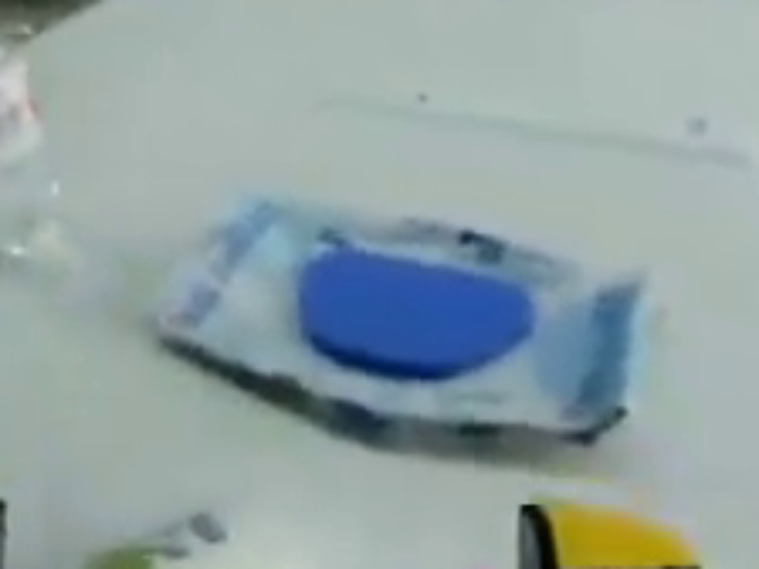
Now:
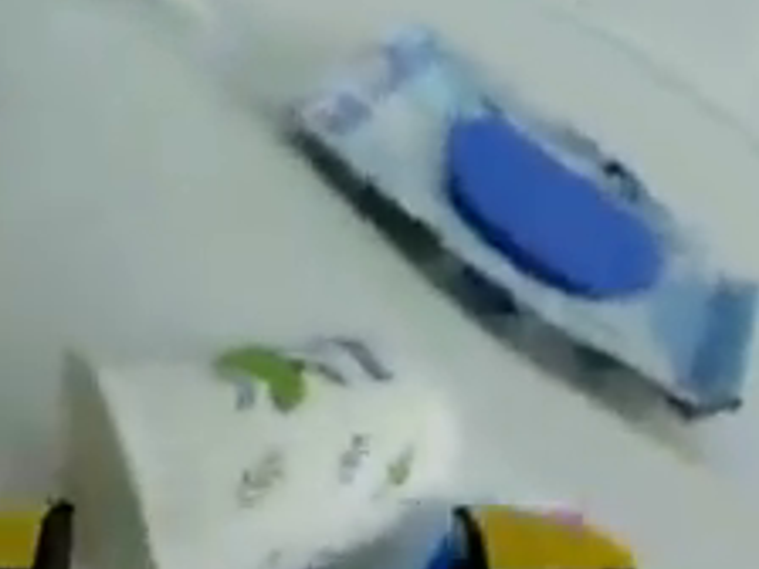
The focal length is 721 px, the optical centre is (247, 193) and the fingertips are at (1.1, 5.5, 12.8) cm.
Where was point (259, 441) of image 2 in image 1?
out of view
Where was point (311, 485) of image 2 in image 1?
out of view
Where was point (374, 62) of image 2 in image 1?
[215, 248]
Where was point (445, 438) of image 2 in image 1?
[305, 563]
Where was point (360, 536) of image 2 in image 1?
out of view
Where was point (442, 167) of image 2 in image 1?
[296, 317]
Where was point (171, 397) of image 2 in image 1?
out of view
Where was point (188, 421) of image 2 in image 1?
out of view
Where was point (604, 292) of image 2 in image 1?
[479, 362]
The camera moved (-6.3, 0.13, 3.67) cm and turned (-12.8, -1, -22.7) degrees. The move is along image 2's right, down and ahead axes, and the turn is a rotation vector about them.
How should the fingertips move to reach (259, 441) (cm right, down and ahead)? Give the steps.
In image 1: out of view, so can't triangulate
Depth ≈ 13.7 cm
Right of the camera ≈ 0.2 cm
Down from the camera ≈ 4.9 cm
From the fingertips = (right, down, depth) - fingertips = (0.2, 4.9, 13.7) - (1.1, 5.5, 12.8) = (-0.9, -0.6, 0.9) cm
Between the fingers? maybe
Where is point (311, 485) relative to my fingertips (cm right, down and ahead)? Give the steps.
In image 1: out of view, so can't triangulate
Depth ≈ 13.8 cm
Right of the camera ≈ 1.3 cm
Down from the camera ≈ 6.0 cm
From the fingertips = (right, down, depth) - fingertips = (1.3, 6.0, 13.8) - (1.1, 5.5, 12.8) = (0.2, 0.5, 1.0) cm
Between the fingers? maybe
